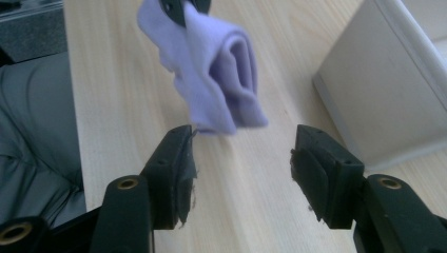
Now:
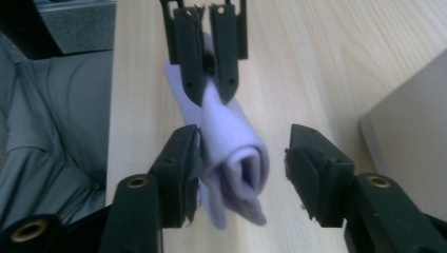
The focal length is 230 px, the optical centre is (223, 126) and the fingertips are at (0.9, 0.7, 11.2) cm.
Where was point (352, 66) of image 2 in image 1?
[301, 32]
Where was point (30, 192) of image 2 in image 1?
[4, 200]
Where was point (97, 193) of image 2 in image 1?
[77, 195]
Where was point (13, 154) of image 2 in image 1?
out of view
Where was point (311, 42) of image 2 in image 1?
[261, 14]
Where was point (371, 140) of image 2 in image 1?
[326, 98]
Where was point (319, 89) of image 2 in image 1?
[273, 55]
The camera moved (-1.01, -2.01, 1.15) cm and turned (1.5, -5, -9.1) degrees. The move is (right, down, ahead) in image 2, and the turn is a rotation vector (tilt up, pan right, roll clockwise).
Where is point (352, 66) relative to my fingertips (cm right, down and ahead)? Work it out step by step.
In image 1: (301, 32)
Lens distortion: small
With the camera's turn undone = (301, 32) rotated by (-1.5, 5, 9.1) degrees = (337, 51)
Shift in x = 337 - 352 = -15 px
Pixels from centre = 337 - 223 = 114 px
Depth = (focal length * move right - pixels from centre * move ahead) / shift = (230 * (-1.01) - 114 * 1.15) / (-15) = (-232.3 - 131.1) / (-15) = -363.4 / (-15) = 24.2 cm
Right of the camera ~ 13.8 cm
Down from the camera ~ -6.3 cm
From the fingertips = (right, down, depth) - fingertips = (13.8, -6.3, 24.2) - (0.9, 0.7, 11.2) = (12.9, -7.0, 13.0) cm
If I closed now, would that point be between the fingertips? no
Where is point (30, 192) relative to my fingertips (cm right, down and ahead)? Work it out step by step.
In image 1: (4, 200)
Lens distortion: small
With the camera's turn undone = (4, 200) rotated by (-1.5, 5, 9.1) degrees = (30, 169)
Shift in y = 169 - 192 = -23 px
Pixels from centre = 169 - 126 = 43 px
Depth = (focal length * move down - pixels from centre * move ahead) / shift = (230 * (-2.01) - 43 * 1.15) / (-23) = (-462.3 - 49.45) / (-23) = -511.75 / (-23) = 22.2 cm
Right of the camera ~ -18.8 cm
Down from the camera ~ 6.4 cm
From the fingertips = (right, down, depth) - fingertips = (-18.8, 6.4, 22.2) - (0.9, 0.7, 11.2) = (-19.7, 5.7, 11.0) cm
If I closed now, would that point be between the fingertips? no
